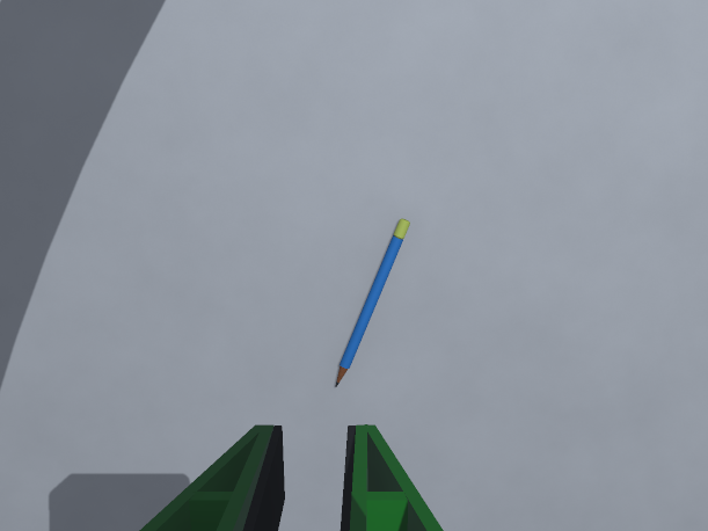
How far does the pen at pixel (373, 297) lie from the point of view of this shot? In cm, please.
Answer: 40.3 centimeters.
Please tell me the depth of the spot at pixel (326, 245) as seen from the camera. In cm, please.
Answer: 40.3 centimeters.
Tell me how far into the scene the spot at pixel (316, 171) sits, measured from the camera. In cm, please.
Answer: 39.2 centimeters.
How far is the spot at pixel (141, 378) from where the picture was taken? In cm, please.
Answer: 42.4 centimeters.
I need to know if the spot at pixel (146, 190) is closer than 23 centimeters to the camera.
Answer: No.
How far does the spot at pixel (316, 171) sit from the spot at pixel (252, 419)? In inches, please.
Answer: 6.6 inches.
